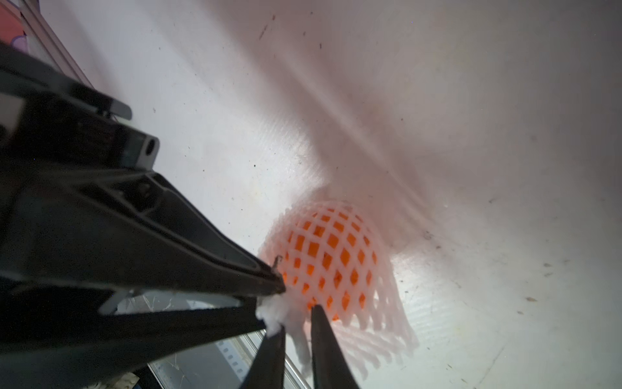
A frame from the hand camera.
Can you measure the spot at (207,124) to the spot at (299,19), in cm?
11.8 cm

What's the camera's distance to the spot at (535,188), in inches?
4.0 in

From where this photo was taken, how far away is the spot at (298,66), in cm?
14.5 cm

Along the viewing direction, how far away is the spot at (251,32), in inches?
6.1 in

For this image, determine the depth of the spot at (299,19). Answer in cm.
13.6 cm

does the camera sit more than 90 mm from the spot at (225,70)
Yes

